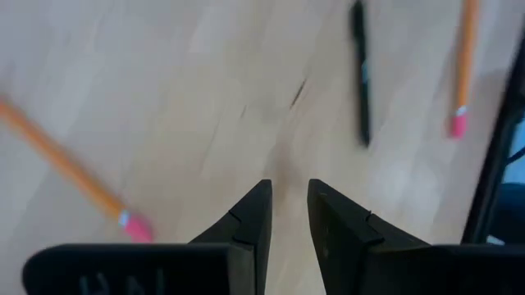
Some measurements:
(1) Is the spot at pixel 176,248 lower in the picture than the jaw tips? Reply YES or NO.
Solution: YES
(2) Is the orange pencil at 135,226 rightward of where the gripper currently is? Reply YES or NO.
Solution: NO
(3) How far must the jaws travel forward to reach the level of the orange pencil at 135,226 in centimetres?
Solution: 6.1 cm
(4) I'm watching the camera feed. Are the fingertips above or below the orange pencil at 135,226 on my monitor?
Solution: above
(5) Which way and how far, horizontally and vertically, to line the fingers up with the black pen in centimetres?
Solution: 7.8 cm right / 9.3 cm up
